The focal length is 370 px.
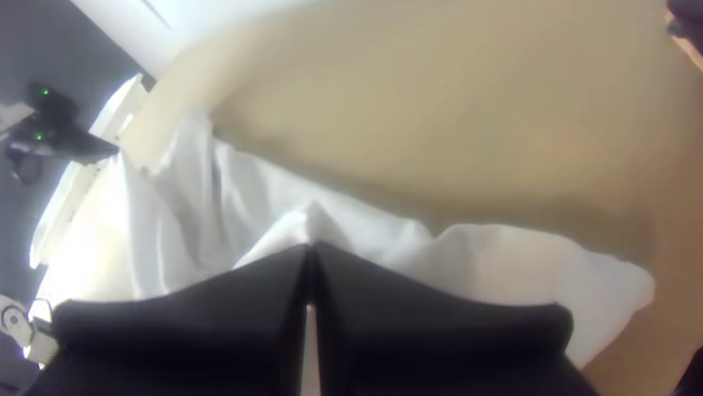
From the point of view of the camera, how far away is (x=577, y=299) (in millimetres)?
176

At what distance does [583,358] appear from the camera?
159mm

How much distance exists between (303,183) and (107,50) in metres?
1.686

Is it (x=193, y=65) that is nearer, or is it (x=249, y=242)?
(x=249, y=242)

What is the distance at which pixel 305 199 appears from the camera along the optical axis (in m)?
0.308

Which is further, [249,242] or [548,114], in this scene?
[249,242]

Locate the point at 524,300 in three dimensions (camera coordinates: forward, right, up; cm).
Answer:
(19.6, 10.2, -6.2)

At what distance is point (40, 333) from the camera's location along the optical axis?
0.394m

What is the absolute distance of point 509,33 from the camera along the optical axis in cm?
30.0

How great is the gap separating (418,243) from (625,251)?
13.2 cm

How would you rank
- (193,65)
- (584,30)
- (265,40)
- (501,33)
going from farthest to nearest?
1. (193,65)
2. (265,40)
3. (501,33)
4. (584,30)

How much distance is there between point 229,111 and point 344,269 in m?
0.464

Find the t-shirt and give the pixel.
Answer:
(508,269)

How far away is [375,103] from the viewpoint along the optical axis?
34.4cm

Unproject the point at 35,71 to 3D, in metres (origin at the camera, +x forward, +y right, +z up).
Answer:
(1.125, -1.401, 0.521)

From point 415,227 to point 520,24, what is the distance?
0.749ft

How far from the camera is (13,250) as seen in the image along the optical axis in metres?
0.988

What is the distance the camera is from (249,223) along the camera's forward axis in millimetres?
327
